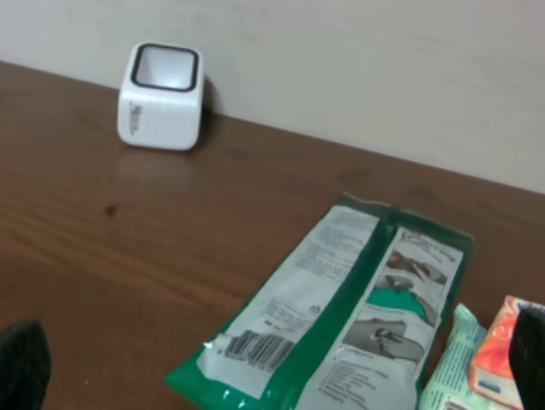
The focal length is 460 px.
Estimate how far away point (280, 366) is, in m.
0.269
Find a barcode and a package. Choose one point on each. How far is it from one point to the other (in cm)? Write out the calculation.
Barcode: at (257, 349), depth: about 28.2 cm
Package: at (305, 373), depth: about 26.5 cm
Difference across the image: about 3.0 cm
Depth difference = 28.2 - 26.5 = 1.7 cm
Total distance = sqrt(difference across the image^2 + depth difference^2) = sqrt(3.0^2 + 1.7^2) = 3.4 cm
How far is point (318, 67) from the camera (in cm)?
57.8
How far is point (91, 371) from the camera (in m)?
0.269
